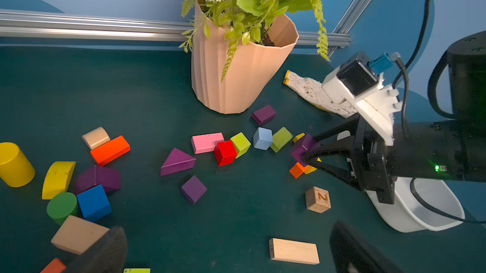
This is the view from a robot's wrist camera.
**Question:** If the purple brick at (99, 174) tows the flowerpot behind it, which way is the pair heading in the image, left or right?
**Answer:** left

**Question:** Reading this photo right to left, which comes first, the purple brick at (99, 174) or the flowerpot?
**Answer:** the flowerpot

